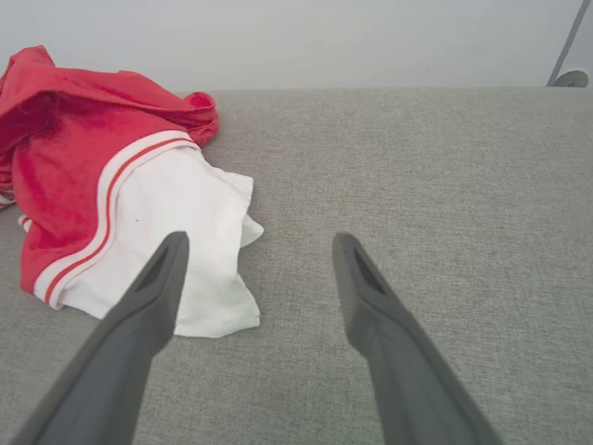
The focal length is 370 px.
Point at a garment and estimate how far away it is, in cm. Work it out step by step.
Pixel: (81, 151)
Endpoints: (37, 296), (77, 69)
Size in pixels = sqrt((77 - 37)**2 + (296 - 69)**2) = 230 px
Real size ~ 14.0 cm
Depth = focal length * real size / size in pixels = 370 * 14.0 / 230 = 22.5 cm
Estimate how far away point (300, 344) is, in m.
0.183
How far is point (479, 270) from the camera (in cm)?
19.7
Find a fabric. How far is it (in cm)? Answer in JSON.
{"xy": [530, 200], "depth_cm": 22.5}
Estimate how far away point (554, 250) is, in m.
0.200
